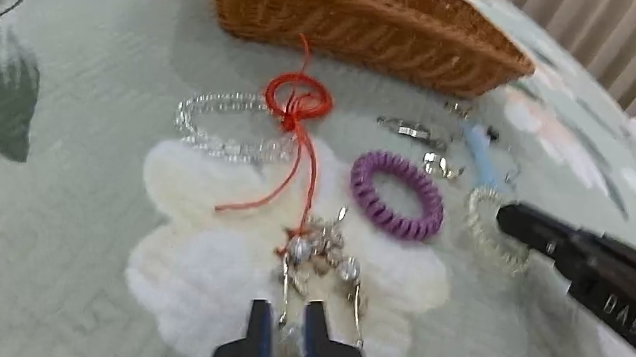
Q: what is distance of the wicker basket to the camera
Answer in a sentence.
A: It's roughly 21.7 cm from the lens.
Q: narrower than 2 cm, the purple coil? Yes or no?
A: No
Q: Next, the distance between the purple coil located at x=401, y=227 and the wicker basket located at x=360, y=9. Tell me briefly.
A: 13.9 cm
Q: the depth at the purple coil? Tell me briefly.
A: Roughly 18.4 cm.
